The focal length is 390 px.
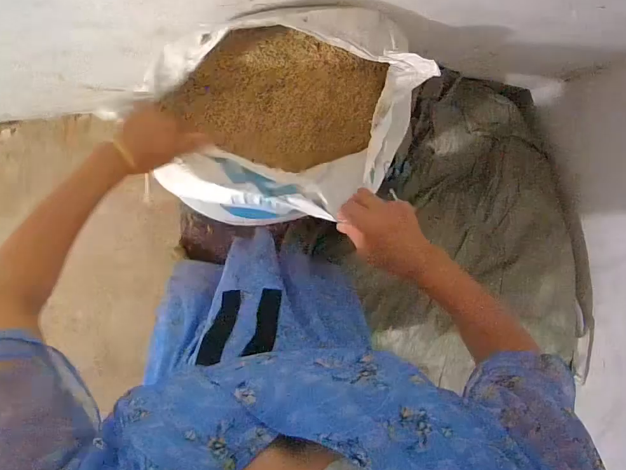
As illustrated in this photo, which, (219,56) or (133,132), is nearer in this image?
(133,132)

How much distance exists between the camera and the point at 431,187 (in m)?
1.042

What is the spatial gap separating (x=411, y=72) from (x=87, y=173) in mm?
436

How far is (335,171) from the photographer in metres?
0.543

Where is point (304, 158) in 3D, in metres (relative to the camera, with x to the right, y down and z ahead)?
(-0.012, -0.112, 0.568)

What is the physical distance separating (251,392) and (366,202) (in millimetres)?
253

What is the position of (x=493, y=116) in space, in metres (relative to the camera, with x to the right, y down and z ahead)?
(0.532, -0.323, 1.017)

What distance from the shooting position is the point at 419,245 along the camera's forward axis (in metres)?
0.428

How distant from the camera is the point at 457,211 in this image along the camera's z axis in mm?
1016

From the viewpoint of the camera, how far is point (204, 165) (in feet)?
1.549

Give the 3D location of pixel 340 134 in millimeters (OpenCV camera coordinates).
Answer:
(42, -148, 568)

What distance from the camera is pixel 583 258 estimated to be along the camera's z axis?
885mm

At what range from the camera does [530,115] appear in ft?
3.334

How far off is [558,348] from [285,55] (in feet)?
3.037

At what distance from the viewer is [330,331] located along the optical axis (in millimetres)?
583

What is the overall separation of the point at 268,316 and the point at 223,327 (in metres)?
0.068

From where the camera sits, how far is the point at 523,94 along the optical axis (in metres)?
1.017

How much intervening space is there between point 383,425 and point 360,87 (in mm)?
472

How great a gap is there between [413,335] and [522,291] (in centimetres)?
30.4
